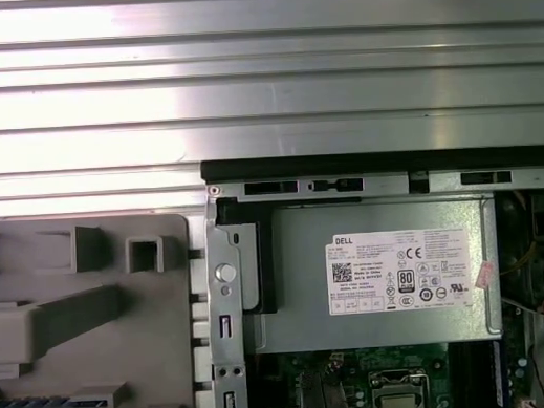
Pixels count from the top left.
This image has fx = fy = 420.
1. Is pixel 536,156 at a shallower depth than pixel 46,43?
Yep
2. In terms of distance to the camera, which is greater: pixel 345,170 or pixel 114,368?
Pixel 114,368
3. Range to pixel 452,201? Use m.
Roughly 0.218 metres
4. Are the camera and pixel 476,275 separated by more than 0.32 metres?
Nope
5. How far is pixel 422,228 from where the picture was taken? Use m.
Roughly 0.218 metres
